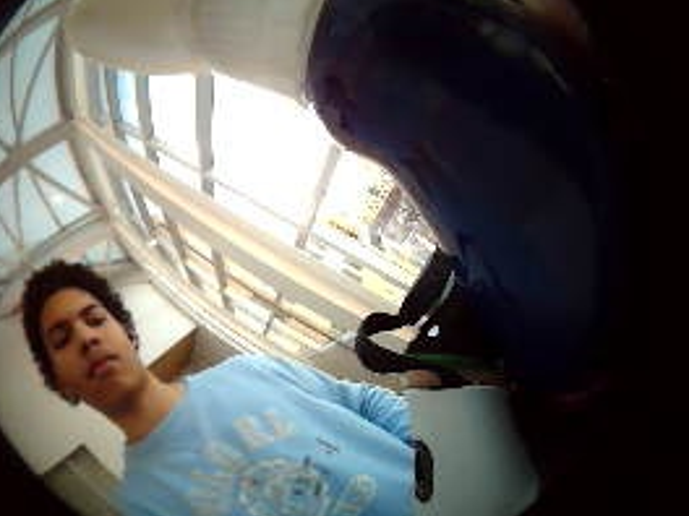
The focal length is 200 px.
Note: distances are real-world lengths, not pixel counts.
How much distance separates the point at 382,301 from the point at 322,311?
0.430 metres

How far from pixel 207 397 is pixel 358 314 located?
1172 millimetres

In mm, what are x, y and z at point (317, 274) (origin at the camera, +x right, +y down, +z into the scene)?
(-193, 124, 1452)

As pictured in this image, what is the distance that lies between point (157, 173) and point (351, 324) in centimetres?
216.6

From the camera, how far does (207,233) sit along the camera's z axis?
1316 millimetres

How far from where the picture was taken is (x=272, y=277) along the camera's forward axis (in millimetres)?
1373

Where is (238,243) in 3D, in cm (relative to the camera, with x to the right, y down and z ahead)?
(-74.9, -9.1, 131.5)

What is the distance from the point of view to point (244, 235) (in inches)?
54.96

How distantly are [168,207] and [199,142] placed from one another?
672 millimetres

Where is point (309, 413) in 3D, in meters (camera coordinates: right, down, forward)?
(-0.045, 0.246, 0.271)

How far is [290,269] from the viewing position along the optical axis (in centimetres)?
138.6

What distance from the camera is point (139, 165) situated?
123.9 cm

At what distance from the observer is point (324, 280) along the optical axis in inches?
57.27

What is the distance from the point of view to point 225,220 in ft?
4.581

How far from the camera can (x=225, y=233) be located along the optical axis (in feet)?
4.314

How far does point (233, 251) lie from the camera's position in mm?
1342

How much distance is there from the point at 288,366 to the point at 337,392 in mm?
114

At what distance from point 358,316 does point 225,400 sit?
3.778 ft
